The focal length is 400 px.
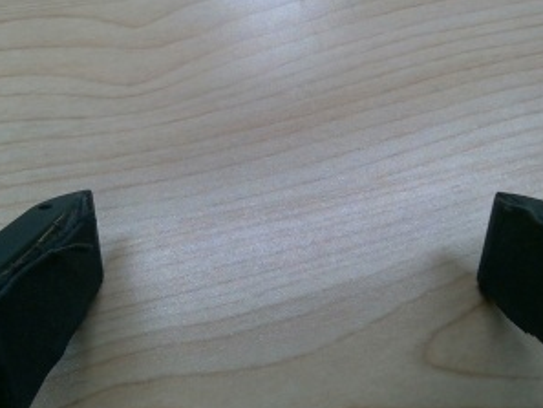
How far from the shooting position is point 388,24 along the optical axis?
0.133m

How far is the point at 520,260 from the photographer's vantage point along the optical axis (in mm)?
74

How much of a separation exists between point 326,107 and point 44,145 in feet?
0.269

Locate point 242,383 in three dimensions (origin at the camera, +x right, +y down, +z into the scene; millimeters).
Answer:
(-7, 39, 87)

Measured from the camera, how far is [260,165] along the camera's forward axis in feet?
0.359

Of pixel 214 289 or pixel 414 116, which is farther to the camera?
pixel 414 116

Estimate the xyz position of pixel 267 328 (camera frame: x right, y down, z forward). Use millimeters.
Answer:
(-1, 29, 92)

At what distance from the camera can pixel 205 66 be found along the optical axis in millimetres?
123

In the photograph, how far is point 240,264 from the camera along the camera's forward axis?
0.098 meters

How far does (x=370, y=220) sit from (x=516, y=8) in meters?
0.098

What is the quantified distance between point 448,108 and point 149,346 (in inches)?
4.15

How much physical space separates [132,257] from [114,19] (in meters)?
0.084

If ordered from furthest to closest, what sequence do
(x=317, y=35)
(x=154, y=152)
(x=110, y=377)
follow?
(x=317, y=35) > (x=154, y=152) > (x=110, y=377)

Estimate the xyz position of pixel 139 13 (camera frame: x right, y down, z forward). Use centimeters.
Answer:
(-4.5, -6.5, 13.1)

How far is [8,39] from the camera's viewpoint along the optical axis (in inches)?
4.91

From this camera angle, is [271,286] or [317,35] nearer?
[271,286]

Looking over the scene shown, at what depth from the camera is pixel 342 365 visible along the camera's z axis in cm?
9.0

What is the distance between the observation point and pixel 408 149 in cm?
11.4

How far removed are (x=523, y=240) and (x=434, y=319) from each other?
0.031 m

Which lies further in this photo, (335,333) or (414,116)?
(414,116)

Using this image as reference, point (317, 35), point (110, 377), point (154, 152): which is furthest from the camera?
point (317, 35)

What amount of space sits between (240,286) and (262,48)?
0.251 feet

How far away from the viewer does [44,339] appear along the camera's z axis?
0.209ft
